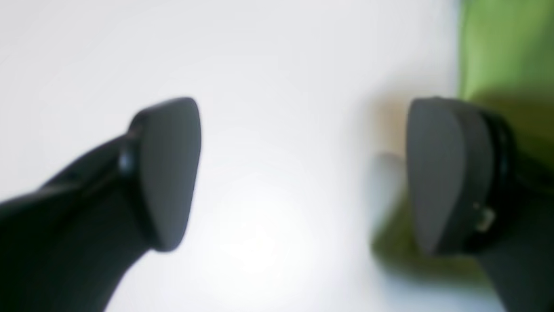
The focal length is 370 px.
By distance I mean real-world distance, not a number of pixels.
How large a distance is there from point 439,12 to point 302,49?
0.219 feet

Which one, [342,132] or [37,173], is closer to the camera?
[342,132]

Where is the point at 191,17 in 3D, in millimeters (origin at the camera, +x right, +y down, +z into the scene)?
(-49, -81, 217)

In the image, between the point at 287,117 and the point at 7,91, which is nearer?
the point at 287,117

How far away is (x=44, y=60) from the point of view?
26.6 cm

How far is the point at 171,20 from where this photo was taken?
0.223 meters

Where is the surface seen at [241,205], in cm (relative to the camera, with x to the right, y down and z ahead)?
(-1.8, 2.6, 19.4)

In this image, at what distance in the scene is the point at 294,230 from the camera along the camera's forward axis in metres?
0.180

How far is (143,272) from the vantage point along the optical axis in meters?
0.218

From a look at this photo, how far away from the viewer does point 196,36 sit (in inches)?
8.44

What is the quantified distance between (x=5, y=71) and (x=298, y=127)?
233mm

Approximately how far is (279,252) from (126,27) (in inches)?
6.67

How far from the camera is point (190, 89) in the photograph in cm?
21.4

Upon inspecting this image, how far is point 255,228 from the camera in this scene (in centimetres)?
18.9

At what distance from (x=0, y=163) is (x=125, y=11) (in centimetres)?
14.2

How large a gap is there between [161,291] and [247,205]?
71 mm

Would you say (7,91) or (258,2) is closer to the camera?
(258,2)

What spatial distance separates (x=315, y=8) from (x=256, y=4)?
0.035 meters

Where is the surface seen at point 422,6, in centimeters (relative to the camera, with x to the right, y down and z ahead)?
(6.6, -6.8, 16.1)

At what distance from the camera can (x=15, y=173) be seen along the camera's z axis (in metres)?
0.267

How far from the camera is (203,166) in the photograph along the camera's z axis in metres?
0.206
